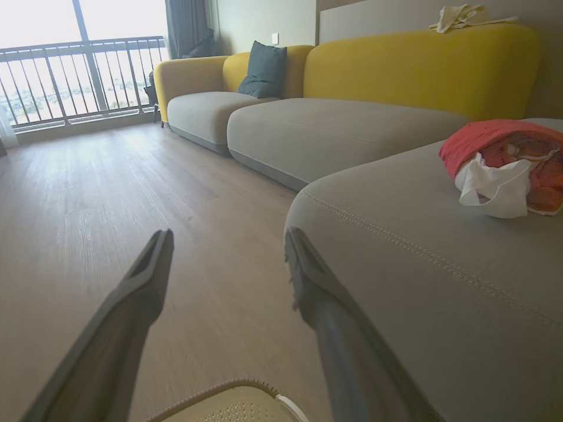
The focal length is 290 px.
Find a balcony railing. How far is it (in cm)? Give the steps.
Location: (64, 82)
Endpoints: (72, 42), (79, 118)
Size in pixels = √((79 - 72)² + (118 - 42)²) = 76 px
Real size ≈ 75.4 cm
Depth = focal length × real size / size in pixels = 290 × 75.4 / 76 = 287.7 cm
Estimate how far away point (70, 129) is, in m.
3.00
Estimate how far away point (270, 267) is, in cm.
90.9
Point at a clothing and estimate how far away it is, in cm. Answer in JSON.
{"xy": [497, 151], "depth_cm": 42.8}
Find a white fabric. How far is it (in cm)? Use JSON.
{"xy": [465, 15], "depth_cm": 111.9}
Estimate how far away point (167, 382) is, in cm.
60.0
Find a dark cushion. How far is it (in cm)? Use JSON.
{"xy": [262, 84], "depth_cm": 192.0}
